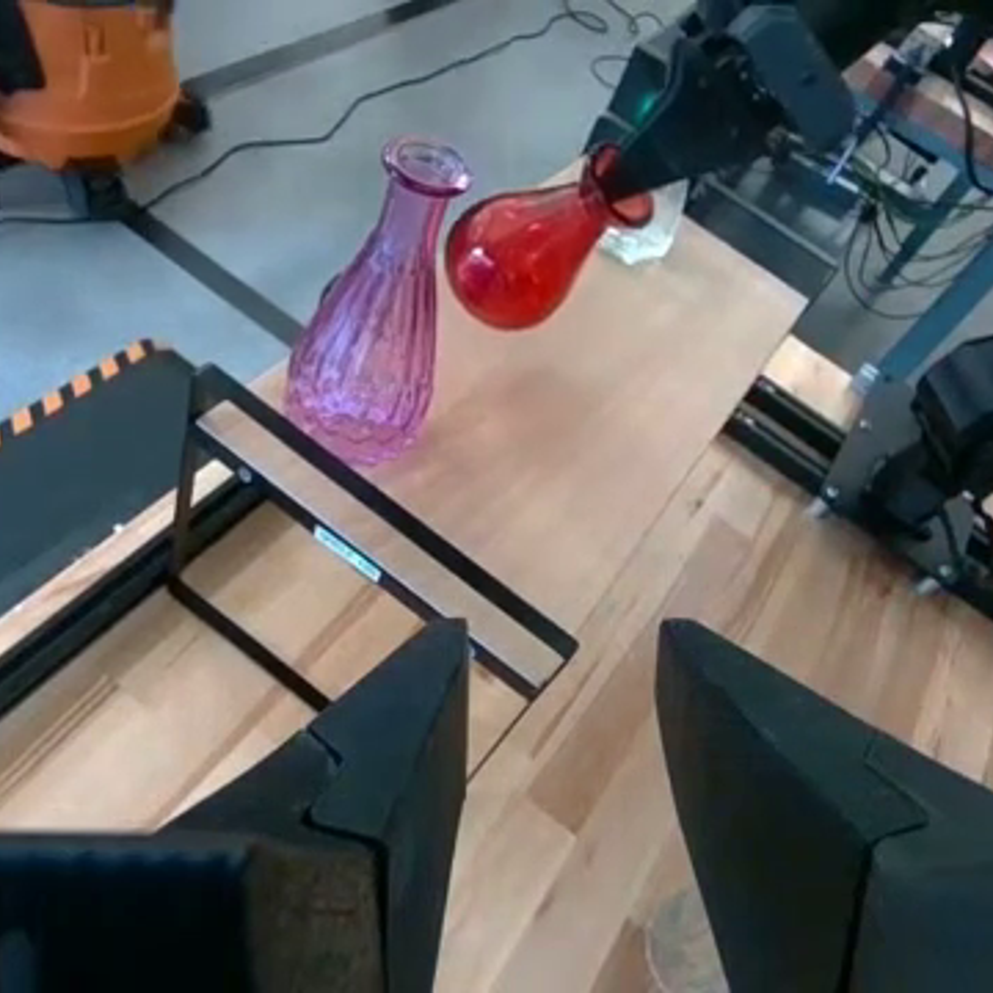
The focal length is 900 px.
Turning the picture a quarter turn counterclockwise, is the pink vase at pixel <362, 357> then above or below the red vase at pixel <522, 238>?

Below.

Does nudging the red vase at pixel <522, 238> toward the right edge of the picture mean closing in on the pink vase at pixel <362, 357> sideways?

No.

